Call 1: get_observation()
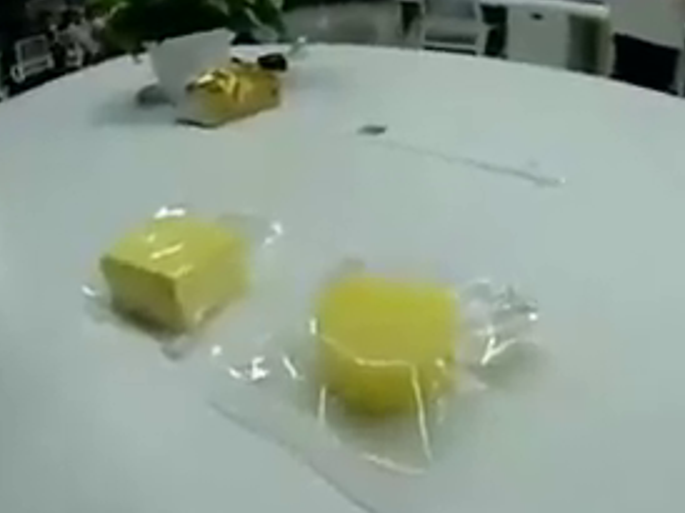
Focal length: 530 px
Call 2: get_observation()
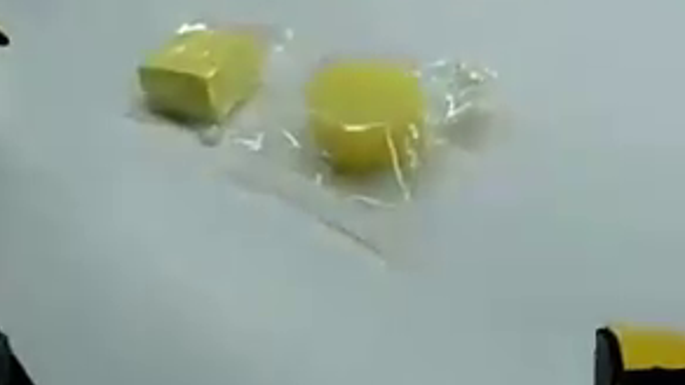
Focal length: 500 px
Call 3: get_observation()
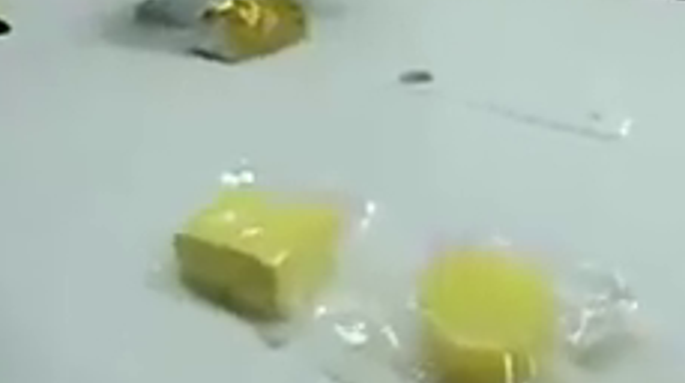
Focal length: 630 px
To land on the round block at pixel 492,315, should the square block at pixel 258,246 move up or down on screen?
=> down
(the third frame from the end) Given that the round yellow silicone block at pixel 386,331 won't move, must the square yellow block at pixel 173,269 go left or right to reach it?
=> right
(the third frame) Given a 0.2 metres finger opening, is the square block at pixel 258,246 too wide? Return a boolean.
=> false
